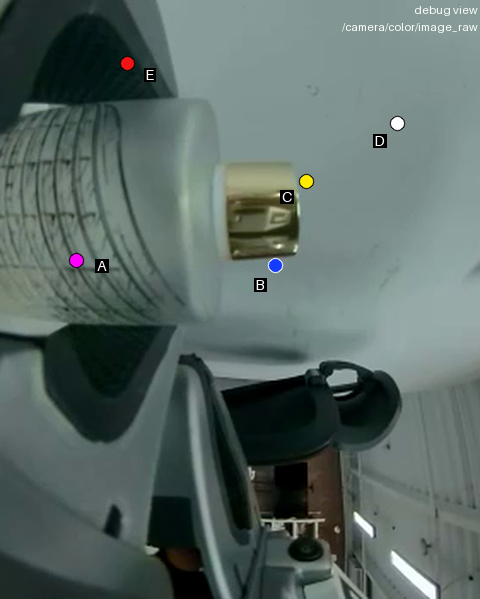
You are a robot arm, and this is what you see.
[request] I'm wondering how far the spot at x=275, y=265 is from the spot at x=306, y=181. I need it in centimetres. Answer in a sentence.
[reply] The distance from the spot at x=306, y=181 to the spot at x=275, y=265 is 14.7 cm.
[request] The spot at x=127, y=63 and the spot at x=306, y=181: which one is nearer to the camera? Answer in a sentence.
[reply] Between the spot at x=127, y=63 and the spot at x=306, y=181, the one more in the foreground is the spot at x=127, y=63.
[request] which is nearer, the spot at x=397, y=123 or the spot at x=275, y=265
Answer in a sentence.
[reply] Of the two, the spot at x=397, y=123 and the spot at x=275, y=265, the one nearest the camera is the spot at x=397, y=123.
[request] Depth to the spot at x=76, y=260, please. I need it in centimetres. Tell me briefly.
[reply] The spot at x=76, y=260 is at a depth of 5.2 cm.
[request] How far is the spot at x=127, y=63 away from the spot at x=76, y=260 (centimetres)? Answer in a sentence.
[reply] In the real scene, the spot at x=127, y=63 and the spot at x=76, y=260 are separated by 4.2 cm, point to point.
